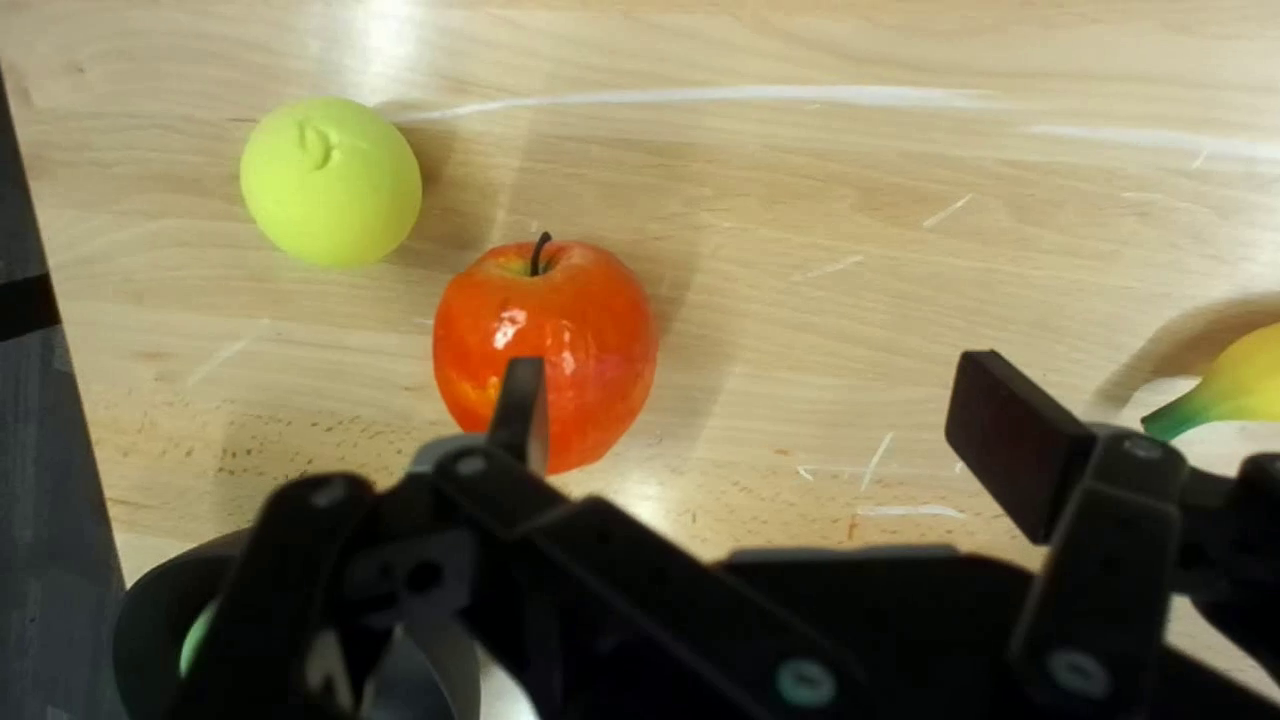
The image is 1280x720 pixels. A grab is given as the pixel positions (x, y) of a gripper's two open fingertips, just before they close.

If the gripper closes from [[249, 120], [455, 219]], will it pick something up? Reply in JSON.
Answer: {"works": true}

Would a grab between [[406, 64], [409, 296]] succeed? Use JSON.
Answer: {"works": false, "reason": "slips"}

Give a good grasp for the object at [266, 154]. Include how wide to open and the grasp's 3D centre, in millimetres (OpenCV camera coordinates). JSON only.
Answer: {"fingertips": [[318, 67], [379, 290]], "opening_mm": 80, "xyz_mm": [-108, -62, 267]}

